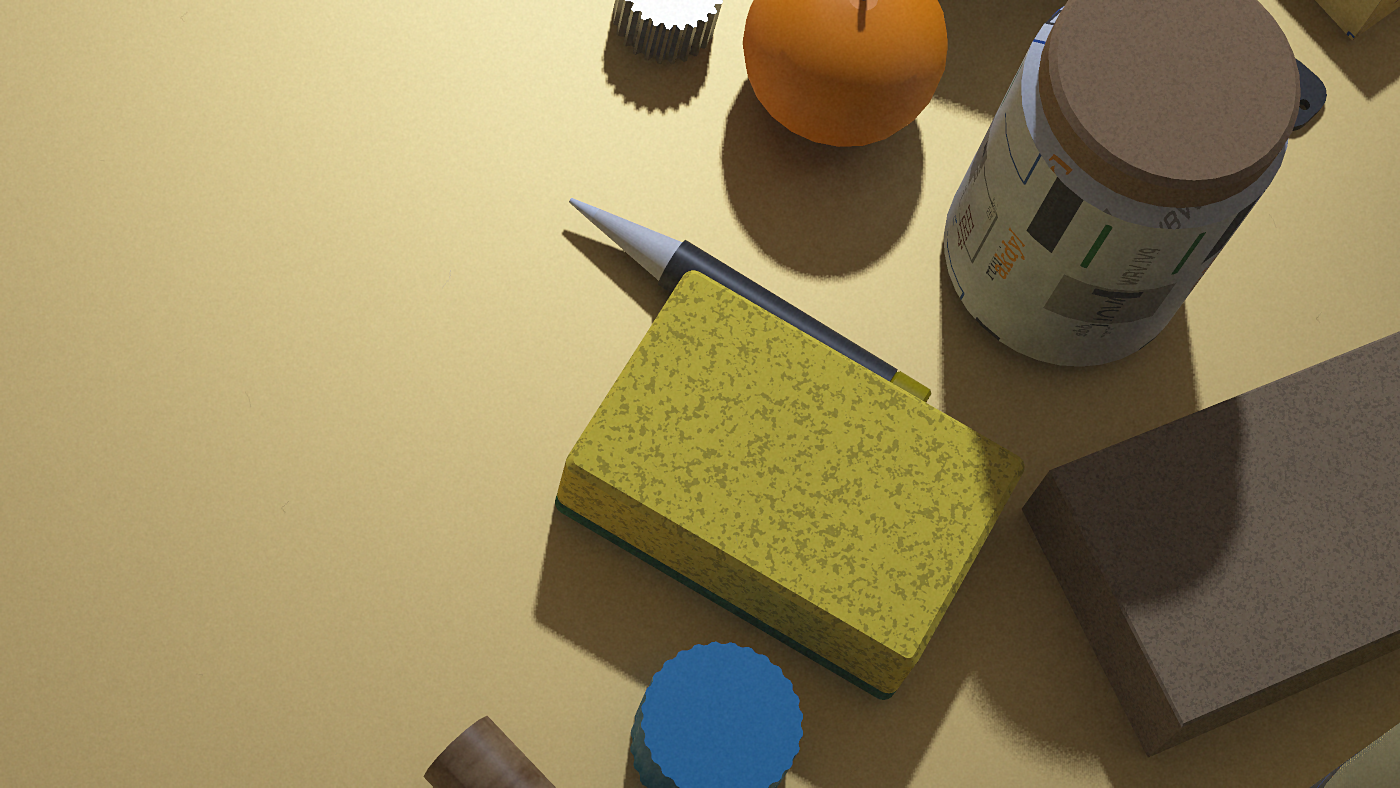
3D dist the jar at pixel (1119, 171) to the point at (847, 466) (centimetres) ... 12
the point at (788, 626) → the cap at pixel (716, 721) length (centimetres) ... 4
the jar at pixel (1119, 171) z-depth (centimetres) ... 76
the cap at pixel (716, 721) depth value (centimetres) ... 78
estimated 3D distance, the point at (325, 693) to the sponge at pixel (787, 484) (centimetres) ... 14
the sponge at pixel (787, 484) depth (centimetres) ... 80
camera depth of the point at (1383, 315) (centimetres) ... 89
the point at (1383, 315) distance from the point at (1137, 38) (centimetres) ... 17
